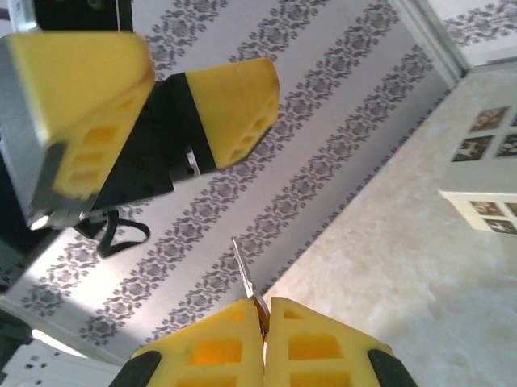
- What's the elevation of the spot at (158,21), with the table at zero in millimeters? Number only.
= 506
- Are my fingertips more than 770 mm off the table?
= no
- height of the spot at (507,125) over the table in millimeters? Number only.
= 86
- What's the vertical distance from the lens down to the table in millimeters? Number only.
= 361
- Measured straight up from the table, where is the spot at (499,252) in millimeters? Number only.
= 0
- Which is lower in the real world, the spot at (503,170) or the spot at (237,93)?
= spot at (503,170)
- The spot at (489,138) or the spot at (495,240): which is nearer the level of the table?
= spot at (495,240)
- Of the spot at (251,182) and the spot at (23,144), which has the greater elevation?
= spot at (23,144)
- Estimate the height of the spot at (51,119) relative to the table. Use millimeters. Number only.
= 388
